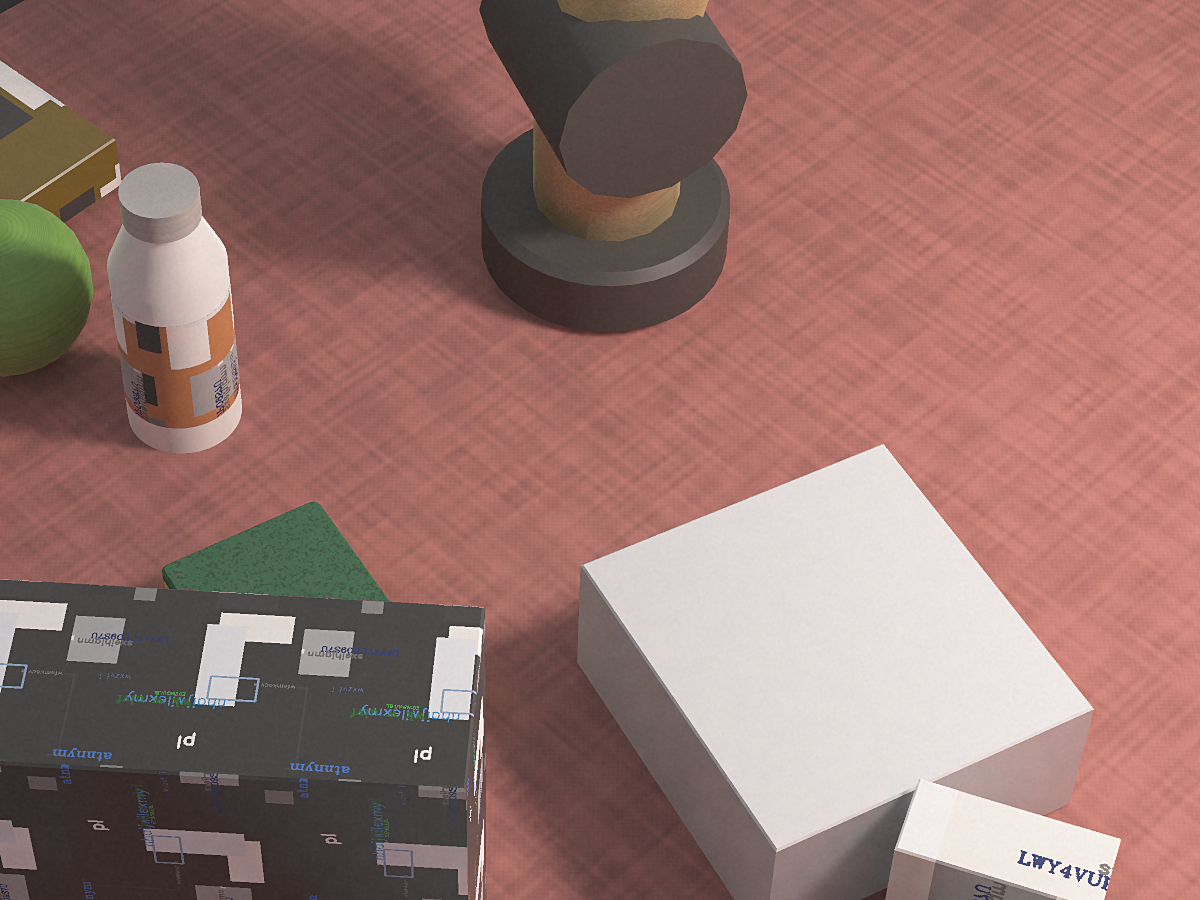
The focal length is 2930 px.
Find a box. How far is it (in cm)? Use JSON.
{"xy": [823, 678], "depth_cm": 102.8}
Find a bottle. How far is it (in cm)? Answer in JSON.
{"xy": [173, 314], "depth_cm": 110.8}
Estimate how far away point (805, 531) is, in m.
1.072
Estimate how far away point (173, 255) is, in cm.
109.6
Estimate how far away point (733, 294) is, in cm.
123.4
